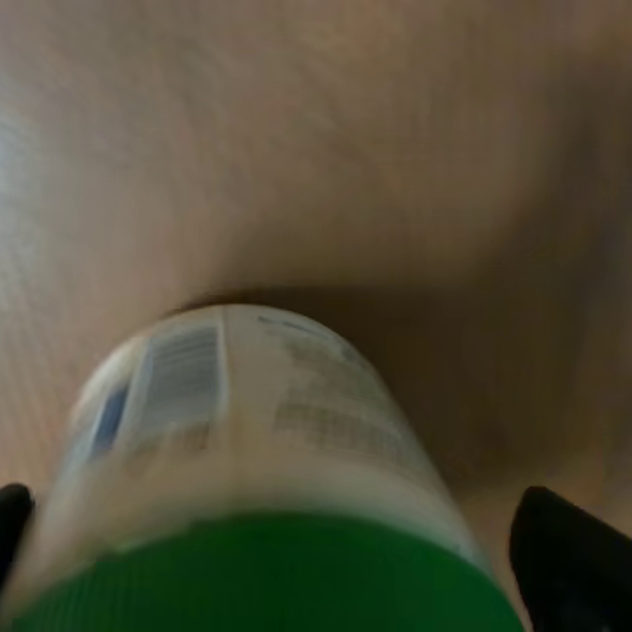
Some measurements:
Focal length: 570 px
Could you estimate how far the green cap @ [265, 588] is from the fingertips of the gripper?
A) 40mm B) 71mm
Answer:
A
